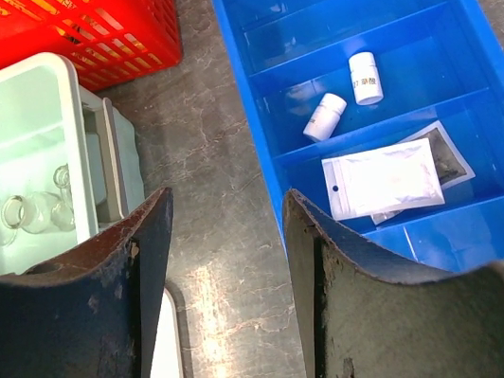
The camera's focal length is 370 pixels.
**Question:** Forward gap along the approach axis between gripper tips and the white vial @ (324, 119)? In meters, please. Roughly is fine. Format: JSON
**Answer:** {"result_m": 0.17}

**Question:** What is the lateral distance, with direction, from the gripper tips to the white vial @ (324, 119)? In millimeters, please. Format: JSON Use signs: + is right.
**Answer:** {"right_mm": 93}

